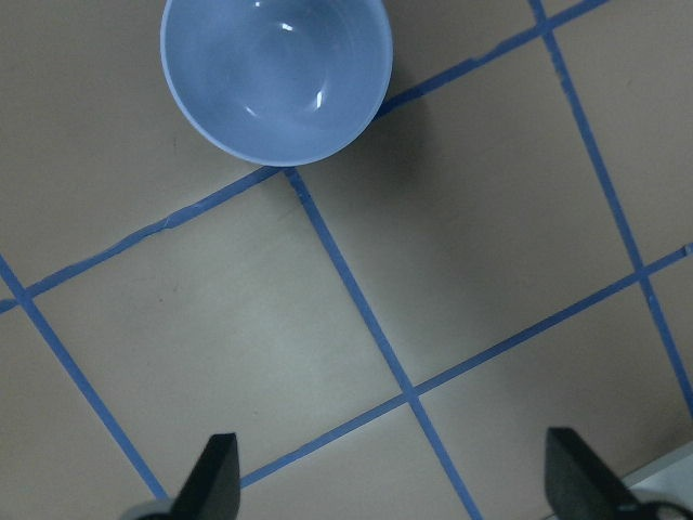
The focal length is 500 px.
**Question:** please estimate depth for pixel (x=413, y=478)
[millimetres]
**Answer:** I'd say 477 millimetres.

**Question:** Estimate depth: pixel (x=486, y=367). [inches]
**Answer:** Depth: 18.3 inches.

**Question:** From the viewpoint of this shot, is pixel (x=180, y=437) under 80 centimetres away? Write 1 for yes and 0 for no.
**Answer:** 1

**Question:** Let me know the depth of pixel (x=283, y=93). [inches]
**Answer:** 15.4 inches.

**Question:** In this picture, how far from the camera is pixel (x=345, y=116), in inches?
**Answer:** Roughly 14.6 inches.

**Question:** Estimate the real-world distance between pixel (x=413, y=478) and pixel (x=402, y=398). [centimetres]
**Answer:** They're about 8.3 centimetres apart.

